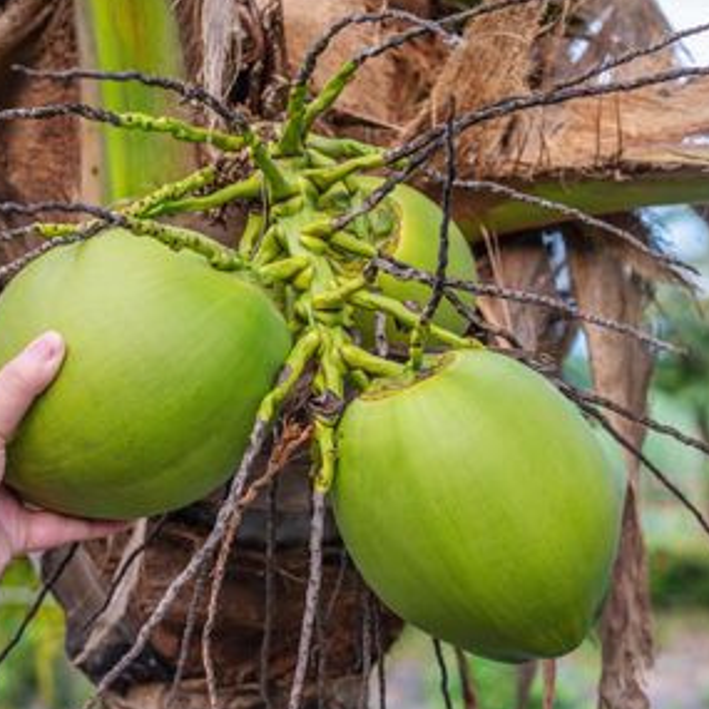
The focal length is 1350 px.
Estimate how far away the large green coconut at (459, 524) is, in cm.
86.1
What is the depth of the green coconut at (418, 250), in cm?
103.5
